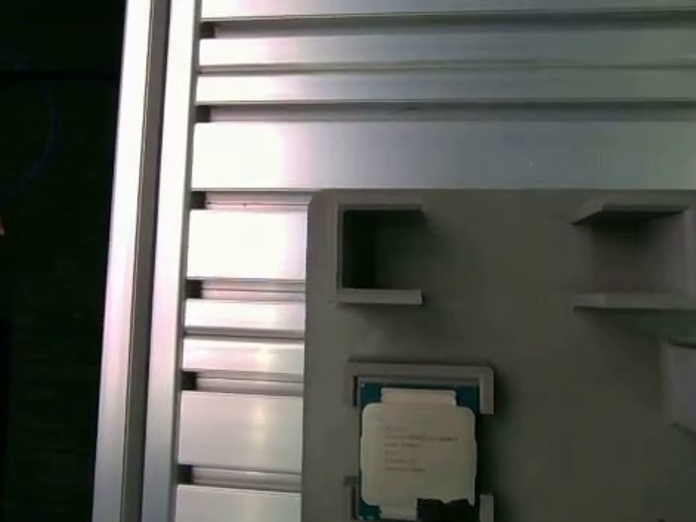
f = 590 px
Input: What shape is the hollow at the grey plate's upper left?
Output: Roughly square
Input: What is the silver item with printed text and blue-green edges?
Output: A computer processor (CPU)
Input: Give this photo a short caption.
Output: Processor in a grey holder on metal rails
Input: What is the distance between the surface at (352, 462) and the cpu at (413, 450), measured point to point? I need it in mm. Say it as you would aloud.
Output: Twenty-nine millimetres.
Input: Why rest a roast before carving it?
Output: Resting lets the meat hold on to more of its juices when it is cut.
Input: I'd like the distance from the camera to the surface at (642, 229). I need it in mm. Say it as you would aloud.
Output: Two hundred twenty-eight millimetres.
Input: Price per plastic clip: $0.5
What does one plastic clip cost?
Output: $0.5
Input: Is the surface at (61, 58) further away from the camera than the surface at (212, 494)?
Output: Yes.
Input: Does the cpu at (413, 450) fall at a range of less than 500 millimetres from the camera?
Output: Yes.
